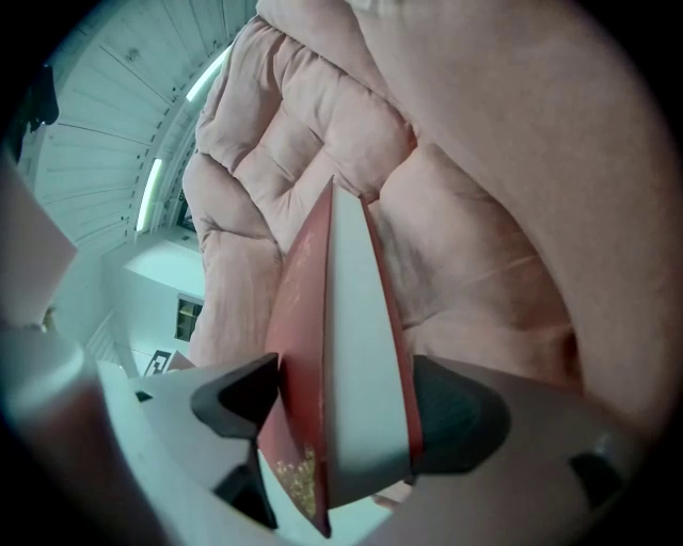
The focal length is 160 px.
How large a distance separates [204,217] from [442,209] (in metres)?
0.473

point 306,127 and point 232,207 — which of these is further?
point 232,207

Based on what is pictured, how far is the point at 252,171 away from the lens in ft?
0.953

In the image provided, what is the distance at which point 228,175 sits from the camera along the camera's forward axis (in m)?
0.324

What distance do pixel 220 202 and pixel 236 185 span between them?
0.196 feet

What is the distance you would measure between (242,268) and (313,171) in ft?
0.755

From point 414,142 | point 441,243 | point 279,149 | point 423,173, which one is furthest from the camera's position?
point 279,149

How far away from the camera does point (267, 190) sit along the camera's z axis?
0.302 meters

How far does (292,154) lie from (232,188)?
19.7 cm

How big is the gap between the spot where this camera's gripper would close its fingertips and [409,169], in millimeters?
180

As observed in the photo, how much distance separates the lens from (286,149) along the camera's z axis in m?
0.246

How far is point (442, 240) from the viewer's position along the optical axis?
0.321 feet

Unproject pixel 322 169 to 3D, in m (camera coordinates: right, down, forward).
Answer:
(-0.032, -0.174, 0.234)

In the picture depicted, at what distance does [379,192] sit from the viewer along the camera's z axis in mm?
213

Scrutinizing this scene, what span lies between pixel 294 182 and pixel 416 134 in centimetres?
24.3

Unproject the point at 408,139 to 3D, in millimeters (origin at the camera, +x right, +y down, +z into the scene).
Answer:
(79, -163, 149)

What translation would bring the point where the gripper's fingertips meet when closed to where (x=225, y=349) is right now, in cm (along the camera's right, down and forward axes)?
(-19.1, 7.3, 11.6)

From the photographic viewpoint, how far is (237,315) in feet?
0.838

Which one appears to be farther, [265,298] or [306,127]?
[265,298]

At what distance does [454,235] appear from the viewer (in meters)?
0.090

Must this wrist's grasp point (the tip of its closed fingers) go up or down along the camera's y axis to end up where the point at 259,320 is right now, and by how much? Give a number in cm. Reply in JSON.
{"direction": "down", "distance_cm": 3.2}

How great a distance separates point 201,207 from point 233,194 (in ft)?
0.305

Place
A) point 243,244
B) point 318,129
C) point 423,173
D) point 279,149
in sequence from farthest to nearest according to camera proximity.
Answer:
point 243,244 > point 279,149 > point 318,129 > point 423,173

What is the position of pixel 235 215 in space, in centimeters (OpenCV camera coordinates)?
(-25.3, -14.1, 32.7)

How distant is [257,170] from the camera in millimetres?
285

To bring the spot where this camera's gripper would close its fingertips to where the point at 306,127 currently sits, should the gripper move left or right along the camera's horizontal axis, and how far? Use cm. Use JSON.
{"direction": "left", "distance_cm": 5.2}

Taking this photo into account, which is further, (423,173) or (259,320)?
(259,320)
